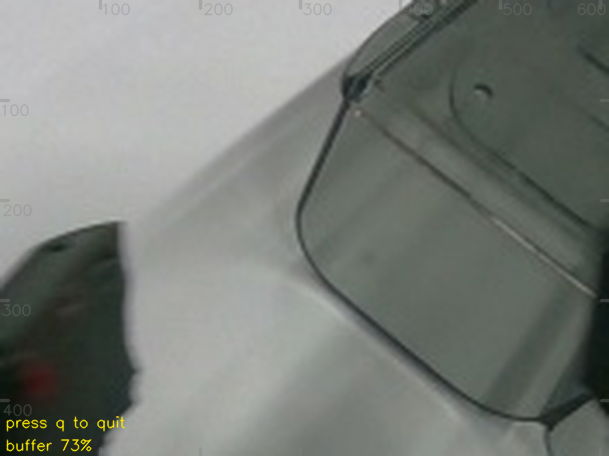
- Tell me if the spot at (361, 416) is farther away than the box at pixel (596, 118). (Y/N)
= N
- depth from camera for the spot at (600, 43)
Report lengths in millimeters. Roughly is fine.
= 225
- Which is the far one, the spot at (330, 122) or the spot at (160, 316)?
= spot at (330, 122)
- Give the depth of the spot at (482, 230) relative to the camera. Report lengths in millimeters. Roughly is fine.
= 172
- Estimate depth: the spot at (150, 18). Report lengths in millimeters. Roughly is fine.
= 181
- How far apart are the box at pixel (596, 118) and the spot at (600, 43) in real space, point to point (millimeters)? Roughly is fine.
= 33
